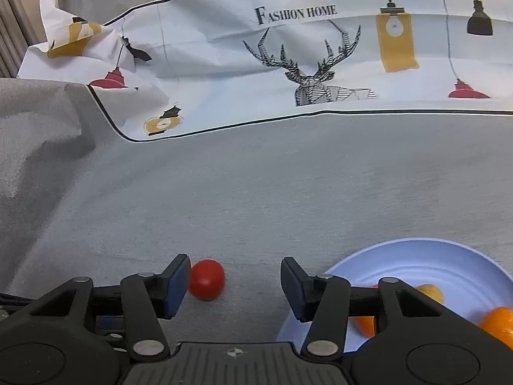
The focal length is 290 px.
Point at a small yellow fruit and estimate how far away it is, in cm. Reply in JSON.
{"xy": [433, 289], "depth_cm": 16.6}
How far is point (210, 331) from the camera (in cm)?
21.1
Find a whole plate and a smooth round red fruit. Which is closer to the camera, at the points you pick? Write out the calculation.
Whole plate: pixel (474, 285), depth ~ 16.1 cm
Smooth round red fruit: pixel (207, 278), depth ~ 22.4 cm
Comparison: 16.1 < 22.4
Answer: whole plate
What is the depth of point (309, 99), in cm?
40.4
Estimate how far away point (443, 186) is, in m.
0.243
